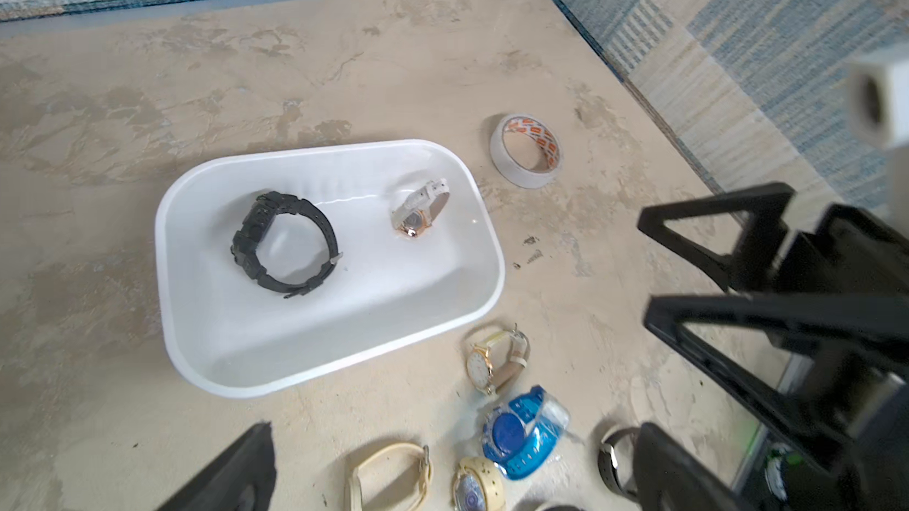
I need the approach-axis distance from the fingertips to the chunky black watch located at (274, 204).
About 20.4 centimetres.
How far is it, along the gripper's heading, from the fingertips to the white storage box located at (249, 341)?
About 15.3 centimetres.
Tell me whether the jaws would still fall short of the tape roll located at (526, 177) once pushed 50 centimetres along their axis. (Y/N)
N.
